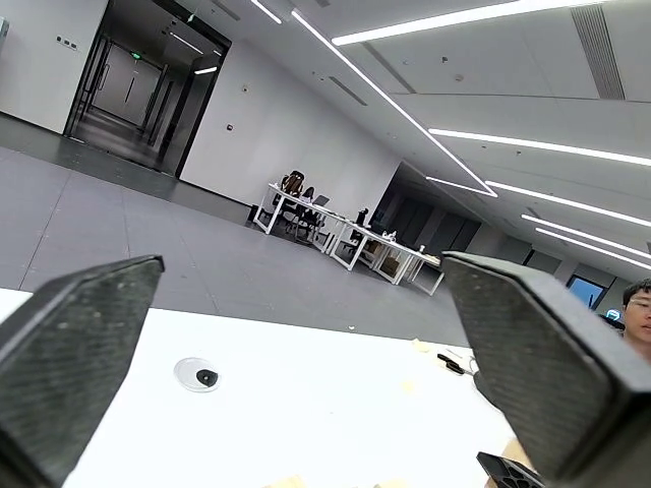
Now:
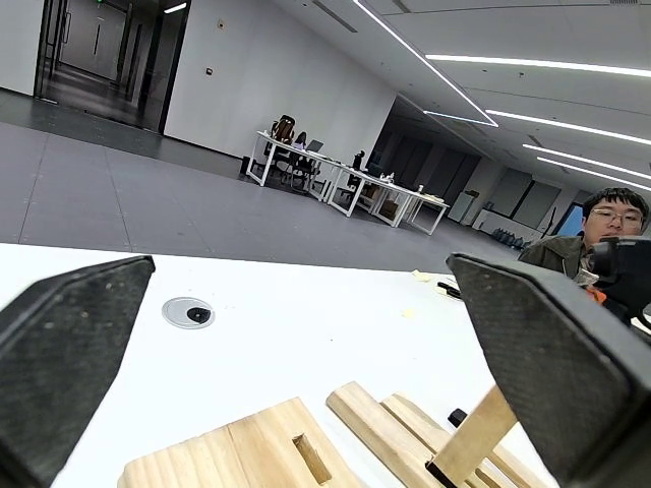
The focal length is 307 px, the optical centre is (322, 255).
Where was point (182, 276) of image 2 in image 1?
[192, 335]
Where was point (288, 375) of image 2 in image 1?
[287, 452]
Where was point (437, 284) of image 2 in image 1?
[437, 355]
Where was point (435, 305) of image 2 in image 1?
[434, 379]
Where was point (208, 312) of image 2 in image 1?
[215, 375]
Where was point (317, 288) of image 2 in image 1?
[319, 352]
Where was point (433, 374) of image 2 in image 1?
[432, 458]
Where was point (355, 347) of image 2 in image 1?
[354, 422]
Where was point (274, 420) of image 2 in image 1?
out of view
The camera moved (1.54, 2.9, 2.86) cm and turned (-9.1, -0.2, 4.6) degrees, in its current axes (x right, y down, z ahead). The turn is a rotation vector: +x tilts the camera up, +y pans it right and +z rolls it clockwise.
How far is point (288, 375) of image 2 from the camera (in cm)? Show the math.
Same point in image 1: (287, 452)
Lens distortion: small
Without the rotation = (287, 452) rotated by (9.1, 0.2, -4.6) degrees = (304, 391)
Shift in x = 304 - 288 = 16 px
Pixels from centre = 304 - 322 = -18 px
Depth = (focal length * move right - pixels from centre * move ahead) / shift = (307 * 1.54 - (-18) * 2.86) / 16 = (472.78 - (-51.48)) / 16 = 524.26 / 16 = 32.8 cm
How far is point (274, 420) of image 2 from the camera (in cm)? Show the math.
Same point in image 1: out of view, so can't triangulate
Estimated depth ~ 25.1 cm
